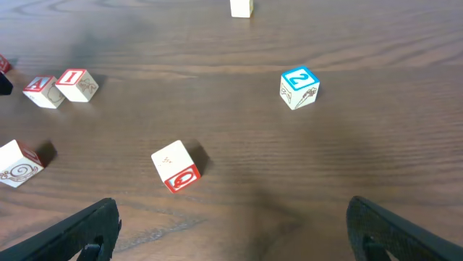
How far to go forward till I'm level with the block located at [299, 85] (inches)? Roughly 6.4 inches
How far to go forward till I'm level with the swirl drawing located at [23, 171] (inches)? Roughly 4.8 inches
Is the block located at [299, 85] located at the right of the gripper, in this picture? Yes
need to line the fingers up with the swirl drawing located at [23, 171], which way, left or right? Left
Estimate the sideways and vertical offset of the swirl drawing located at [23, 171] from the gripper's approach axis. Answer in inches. Left by 8.2 inches, down by 2.5 inches
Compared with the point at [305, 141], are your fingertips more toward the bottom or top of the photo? Bottom
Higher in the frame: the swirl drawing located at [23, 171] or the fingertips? The swirl drawing located at [23, 171]
